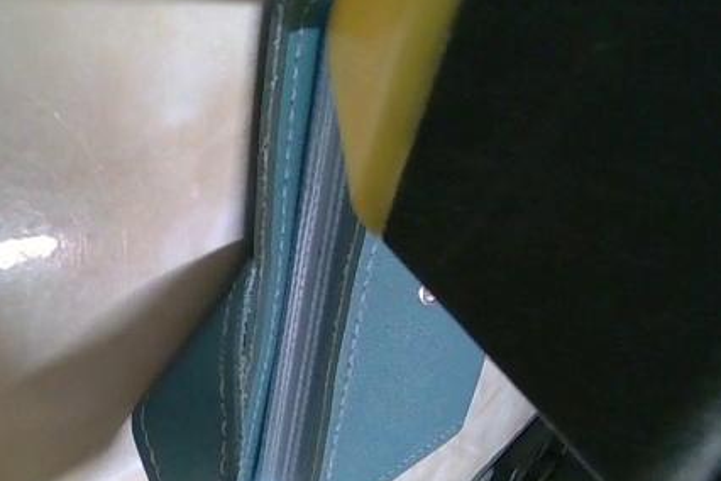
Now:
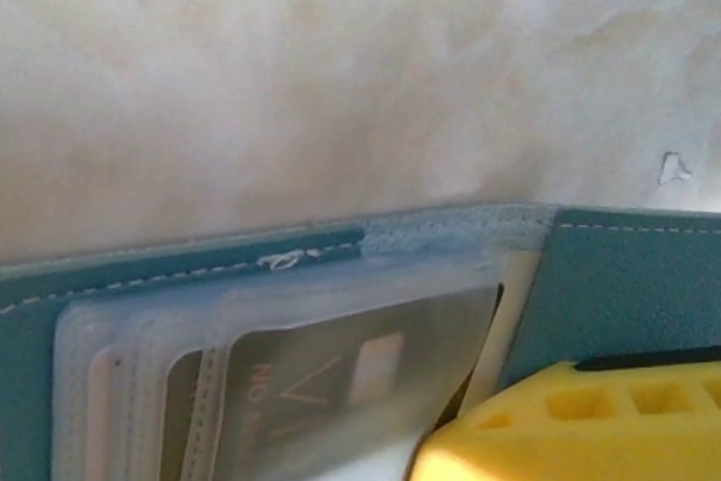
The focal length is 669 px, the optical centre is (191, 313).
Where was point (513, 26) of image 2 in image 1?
out of view
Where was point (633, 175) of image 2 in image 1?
hidden
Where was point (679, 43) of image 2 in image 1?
out of view
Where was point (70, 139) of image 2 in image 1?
out of view
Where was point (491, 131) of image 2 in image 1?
out of view
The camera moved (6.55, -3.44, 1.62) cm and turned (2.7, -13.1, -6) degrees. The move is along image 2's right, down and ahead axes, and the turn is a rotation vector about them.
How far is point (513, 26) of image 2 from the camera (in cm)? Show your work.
Match in image 1: out of view, so can't triangulate
Depth: about 10.0 cm
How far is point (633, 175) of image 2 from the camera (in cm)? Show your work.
Match in image 1: hidden, so can't triangulate
Depth: about 13.8 cm
